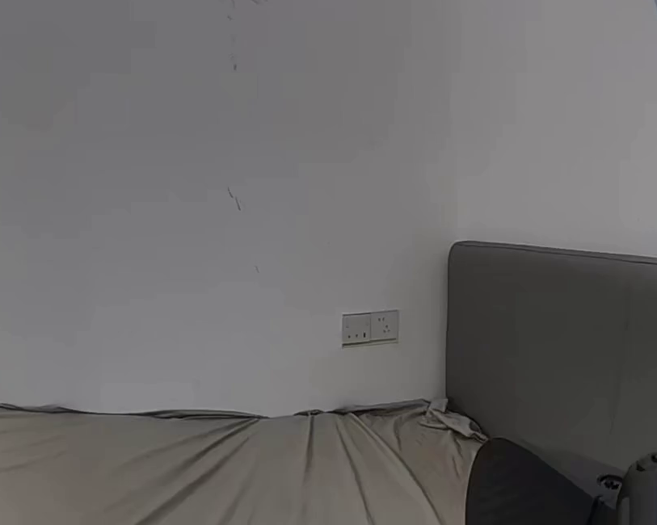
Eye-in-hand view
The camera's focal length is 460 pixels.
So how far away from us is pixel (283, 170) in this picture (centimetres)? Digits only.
133
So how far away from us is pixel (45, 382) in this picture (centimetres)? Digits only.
123
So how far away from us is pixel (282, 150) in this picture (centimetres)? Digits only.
132
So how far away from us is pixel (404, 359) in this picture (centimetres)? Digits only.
146
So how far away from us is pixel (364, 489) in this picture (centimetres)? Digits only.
97
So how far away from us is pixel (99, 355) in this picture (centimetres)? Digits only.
126
